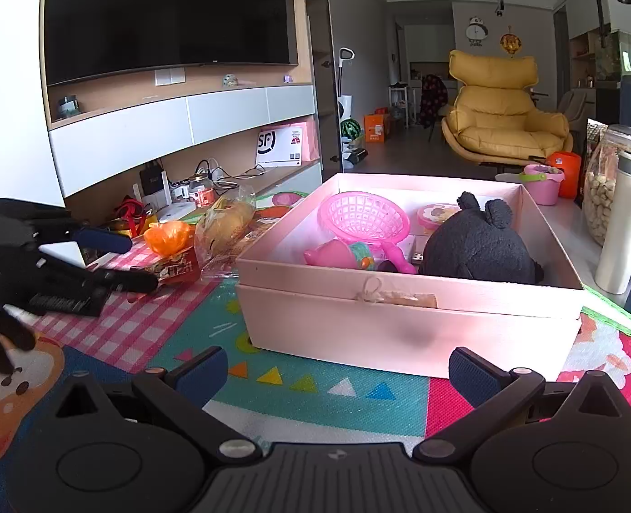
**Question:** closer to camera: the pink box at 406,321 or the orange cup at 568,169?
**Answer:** the pink box

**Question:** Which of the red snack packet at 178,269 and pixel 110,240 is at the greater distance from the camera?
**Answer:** the red snack packet at 178,269

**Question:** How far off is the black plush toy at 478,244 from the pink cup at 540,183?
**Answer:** approx. 0.721 m

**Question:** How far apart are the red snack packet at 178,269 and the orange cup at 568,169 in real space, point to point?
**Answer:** approx. 0.949 m

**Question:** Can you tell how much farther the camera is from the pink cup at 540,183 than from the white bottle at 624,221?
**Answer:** approx. 0.366 m

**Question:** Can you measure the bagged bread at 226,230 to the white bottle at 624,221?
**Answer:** approx. 0.538 m

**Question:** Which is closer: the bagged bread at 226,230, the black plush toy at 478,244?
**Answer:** the black plush toy

